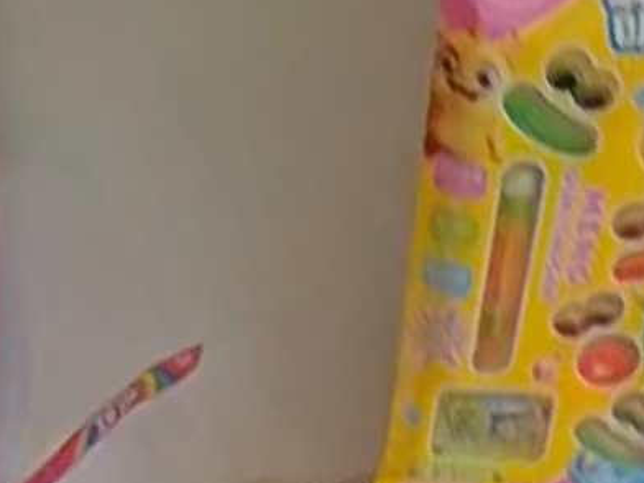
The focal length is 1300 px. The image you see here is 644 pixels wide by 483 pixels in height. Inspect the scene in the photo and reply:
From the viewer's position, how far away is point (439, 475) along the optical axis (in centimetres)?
58.2

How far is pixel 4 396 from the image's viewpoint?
695mm

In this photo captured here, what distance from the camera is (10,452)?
70.8 centimetres

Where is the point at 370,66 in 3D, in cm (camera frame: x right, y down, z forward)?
(2.8, -10.0, 75.9)

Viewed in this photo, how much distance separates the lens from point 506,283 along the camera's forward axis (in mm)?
531

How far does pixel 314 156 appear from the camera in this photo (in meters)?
0.77

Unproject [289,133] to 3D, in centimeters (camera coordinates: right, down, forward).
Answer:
(-1.8, -6.0, 74.6)

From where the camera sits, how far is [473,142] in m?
0.50

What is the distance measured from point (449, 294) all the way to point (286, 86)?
0.23 meters

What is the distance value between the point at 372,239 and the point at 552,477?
27.7 cm

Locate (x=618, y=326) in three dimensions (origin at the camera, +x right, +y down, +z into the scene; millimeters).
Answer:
(125, 36, 545)

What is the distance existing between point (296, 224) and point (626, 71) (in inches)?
12.77

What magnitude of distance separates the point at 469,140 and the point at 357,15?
0.812ft

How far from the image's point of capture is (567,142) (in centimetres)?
50.1

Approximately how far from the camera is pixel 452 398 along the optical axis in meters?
0.56

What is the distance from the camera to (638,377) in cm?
55.0

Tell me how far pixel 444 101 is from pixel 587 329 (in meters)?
0.12
